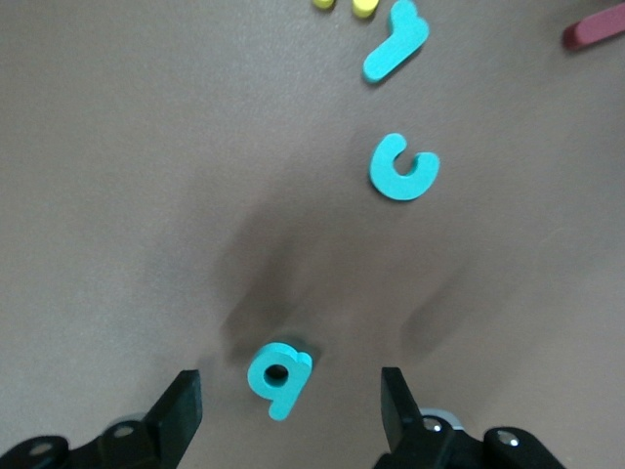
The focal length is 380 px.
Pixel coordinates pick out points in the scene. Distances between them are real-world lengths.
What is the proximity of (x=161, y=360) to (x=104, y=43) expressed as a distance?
0.128m

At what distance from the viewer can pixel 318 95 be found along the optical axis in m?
0.140

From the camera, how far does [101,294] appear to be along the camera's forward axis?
158 mm

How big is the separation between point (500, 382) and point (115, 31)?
211 millimetres

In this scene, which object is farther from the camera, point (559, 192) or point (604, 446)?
point (604, 446)

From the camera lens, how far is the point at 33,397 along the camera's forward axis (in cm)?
17.0

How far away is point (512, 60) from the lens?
13.7 cm

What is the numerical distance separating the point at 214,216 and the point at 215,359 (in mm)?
64

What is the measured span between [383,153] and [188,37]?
8.2 centimetres

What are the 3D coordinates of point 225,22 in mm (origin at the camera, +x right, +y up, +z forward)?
(-32, 77, 134)

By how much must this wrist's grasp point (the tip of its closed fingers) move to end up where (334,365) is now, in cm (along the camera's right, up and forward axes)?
(1.9, 0.6, 0.2)

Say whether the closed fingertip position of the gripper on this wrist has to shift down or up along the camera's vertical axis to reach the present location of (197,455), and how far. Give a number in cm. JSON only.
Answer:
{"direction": "down", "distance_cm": 4.0}

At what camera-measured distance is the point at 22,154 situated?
0.145 metres

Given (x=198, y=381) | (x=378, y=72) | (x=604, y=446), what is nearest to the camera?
(x=378, y=72)

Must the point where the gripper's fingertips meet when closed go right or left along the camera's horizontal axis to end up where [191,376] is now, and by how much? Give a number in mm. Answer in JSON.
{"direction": "left", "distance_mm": 38}

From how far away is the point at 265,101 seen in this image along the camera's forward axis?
140mm

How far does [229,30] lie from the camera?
0.441 feet

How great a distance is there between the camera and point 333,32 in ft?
0.442

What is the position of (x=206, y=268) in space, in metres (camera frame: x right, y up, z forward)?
(-0.045, -0.012, 0.156)

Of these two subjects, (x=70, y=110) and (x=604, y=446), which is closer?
(x=70, y=110)

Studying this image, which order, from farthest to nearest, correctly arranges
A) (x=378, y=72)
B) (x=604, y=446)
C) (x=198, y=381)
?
(x=604, y=446)
(x=198, y=381)
(x=378, y=72)

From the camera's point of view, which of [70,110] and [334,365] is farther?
[334,365]

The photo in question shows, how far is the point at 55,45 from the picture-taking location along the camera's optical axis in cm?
13.6

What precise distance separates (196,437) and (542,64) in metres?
0.212

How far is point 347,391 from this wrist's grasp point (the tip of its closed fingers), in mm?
26

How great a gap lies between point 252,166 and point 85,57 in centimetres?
7.1

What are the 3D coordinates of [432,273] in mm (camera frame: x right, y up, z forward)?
(48, -14, 156)
